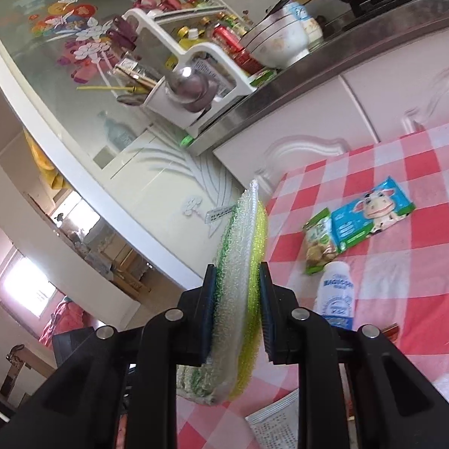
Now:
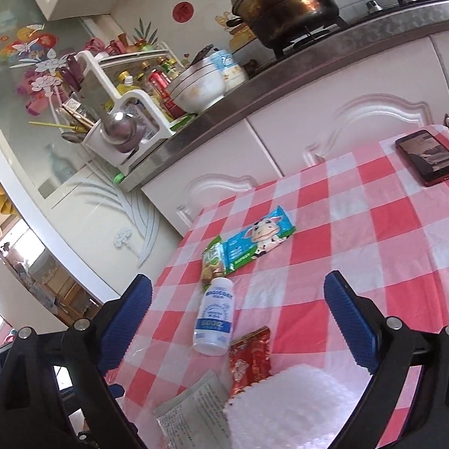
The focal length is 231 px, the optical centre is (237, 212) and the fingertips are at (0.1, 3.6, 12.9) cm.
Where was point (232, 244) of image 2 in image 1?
[338, 218]
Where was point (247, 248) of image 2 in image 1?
[360, 224]
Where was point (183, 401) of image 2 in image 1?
[287, 408]
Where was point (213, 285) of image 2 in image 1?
[329, 271]
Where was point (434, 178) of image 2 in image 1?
out of view
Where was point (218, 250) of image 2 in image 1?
[326, 226]
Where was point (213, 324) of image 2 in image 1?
[338, 323]
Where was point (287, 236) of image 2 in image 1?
[406, 213]
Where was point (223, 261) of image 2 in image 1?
[333, 240]
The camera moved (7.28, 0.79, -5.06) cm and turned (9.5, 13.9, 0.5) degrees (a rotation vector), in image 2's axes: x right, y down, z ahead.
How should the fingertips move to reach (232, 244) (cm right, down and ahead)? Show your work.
Match in image 1: (338, 218)
Lens distortion: too large to triangulate
Estimated depth ≈ 36.9 cm
Right of the camera = (x − centre x) × depth / focal length = (232 − 237) × 36.9 / 231 = -0.8 cm
Down from the camera = (y − centre y) × depth / focal length = (244 − 212) × 36.9 / 231 = 5.1 cm
Offset = (right, down, depth) − fingertips = (-0.8, 5.1, 36.9) − (0.1, 3.6, 12.9) = (-0.9, 1.5, 24.0) cm
If I closed now, would that point be between the fingertips? no
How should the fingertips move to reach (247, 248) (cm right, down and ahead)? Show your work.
Match in image 1: (360, 224)
Lens distortion: too large to triangulate
Estimated depth ≈ 33.2 cm
Right of the camera = (x − centre x) × depth / focal length = (247 − 237) × 33.2 / 231 = 1.4 cm
Down from the camera = (y − centre y) × depth / focal length = (248 − 212) × 33.2 / 231 = 5.2 cm
Offset = (right, down, depth) − fingertips = (1.4, 5.2, 33.2) − (0.1, 3.6, 12.9) = (1.3, 1.6, 20.3) cm
If I closed now, would that point be between the fingertips? no
